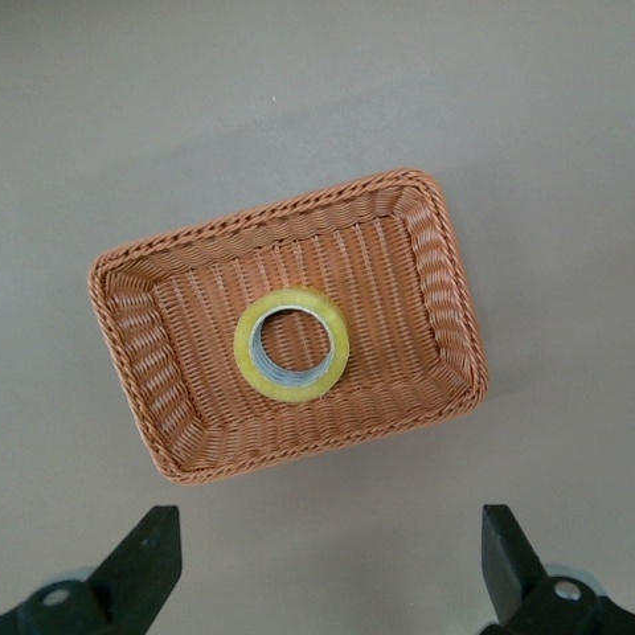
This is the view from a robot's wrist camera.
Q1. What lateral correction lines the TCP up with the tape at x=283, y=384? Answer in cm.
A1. 7.0 centimetres to the left

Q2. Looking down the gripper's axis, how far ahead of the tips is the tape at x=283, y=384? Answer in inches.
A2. 13.3 inches

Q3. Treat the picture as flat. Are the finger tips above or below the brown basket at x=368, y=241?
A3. below

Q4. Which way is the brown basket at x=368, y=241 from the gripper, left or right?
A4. right

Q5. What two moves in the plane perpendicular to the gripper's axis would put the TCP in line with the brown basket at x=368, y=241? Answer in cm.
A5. 1.3 centimetres to the right, then 11.4 centimetres up

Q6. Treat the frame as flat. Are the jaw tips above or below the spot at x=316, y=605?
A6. above

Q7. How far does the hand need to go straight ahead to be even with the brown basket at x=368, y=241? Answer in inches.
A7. 14.8 inches

